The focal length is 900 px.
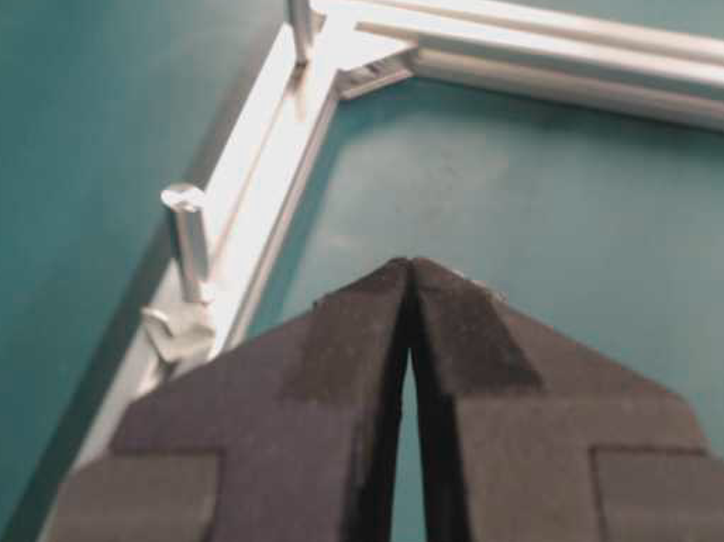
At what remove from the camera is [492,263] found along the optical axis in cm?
37.3

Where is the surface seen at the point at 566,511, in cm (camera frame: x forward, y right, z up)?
(6.8, 1.6, -1.8)

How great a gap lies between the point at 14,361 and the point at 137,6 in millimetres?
216

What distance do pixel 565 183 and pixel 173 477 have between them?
34.9 cm

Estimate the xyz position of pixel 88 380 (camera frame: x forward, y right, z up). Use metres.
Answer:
(0.341, -0.103, -0.041)

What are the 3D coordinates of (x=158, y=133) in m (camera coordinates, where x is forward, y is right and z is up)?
(0.418, -0.095, 0.064)

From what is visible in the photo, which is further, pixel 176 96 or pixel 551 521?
pixel 176 96

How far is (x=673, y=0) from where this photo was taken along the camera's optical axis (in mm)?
479

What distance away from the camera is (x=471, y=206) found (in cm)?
39.1

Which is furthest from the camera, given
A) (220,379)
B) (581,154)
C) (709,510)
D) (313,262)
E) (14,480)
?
(581,154)

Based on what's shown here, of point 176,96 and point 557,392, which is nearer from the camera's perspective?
point 557,392

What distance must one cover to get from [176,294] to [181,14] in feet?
0.68

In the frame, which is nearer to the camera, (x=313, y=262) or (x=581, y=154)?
(x=313, y=262)

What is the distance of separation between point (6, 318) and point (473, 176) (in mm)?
205

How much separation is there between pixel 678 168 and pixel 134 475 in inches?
14.81

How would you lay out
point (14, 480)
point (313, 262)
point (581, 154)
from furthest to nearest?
point (581, 154) → point (313, 262) → point (14, 480)

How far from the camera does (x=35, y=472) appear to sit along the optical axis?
319 mm

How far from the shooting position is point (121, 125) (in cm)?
42.1

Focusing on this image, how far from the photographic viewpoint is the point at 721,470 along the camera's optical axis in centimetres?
7.1

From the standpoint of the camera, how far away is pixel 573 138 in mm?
416

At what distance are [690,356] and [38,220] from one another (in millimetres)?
275

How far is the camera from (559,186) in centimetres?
39.8

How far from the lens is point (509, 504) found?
2.72 inches
